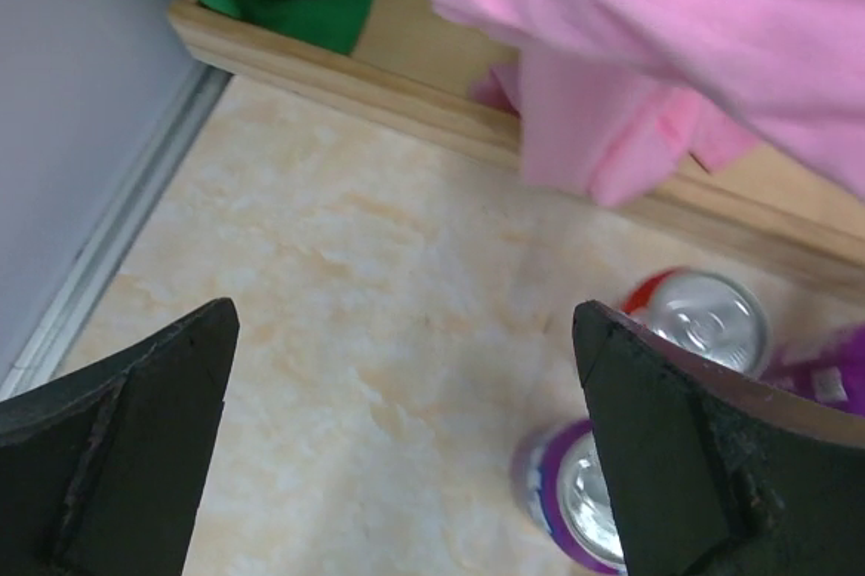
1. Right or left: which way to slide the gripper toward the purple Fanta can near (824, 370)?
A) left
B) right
B) right
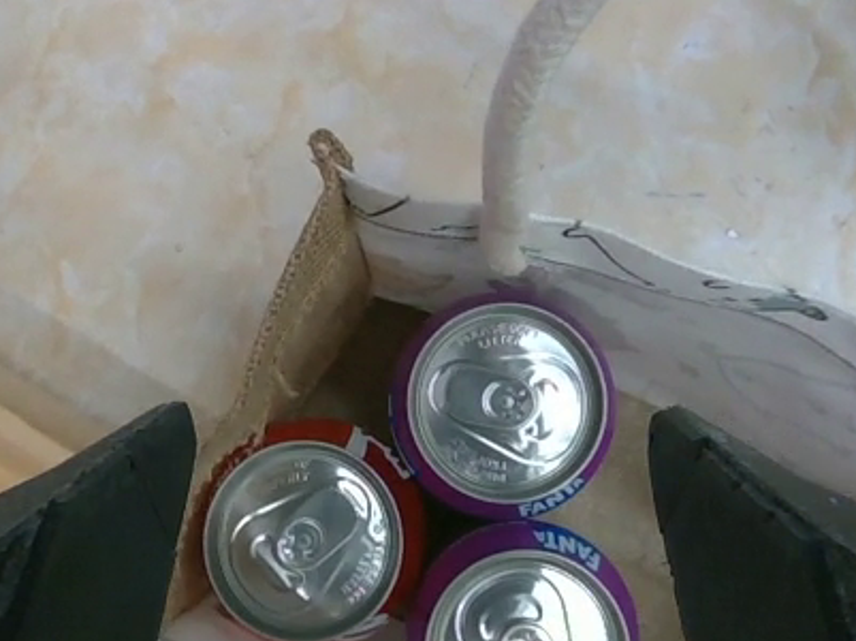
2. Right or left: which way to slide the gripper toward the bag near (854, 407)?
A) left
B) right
B) right
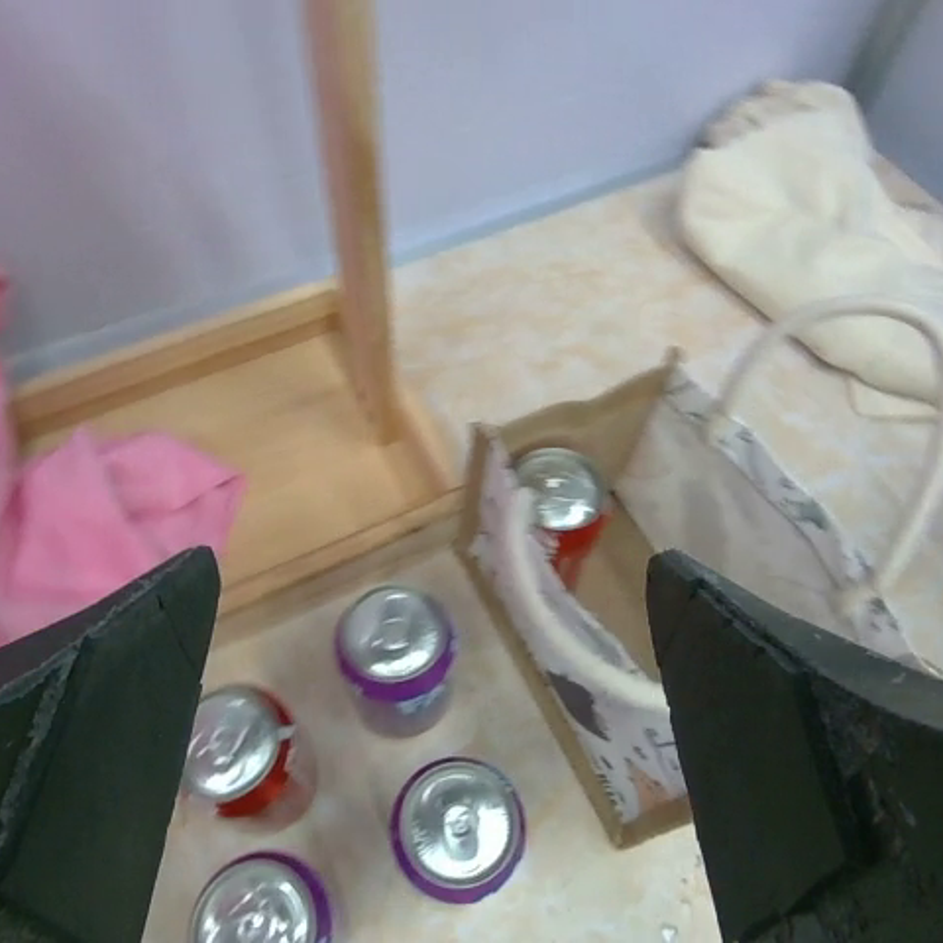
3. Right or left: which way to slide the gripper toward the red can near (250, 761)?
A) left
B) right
A) left
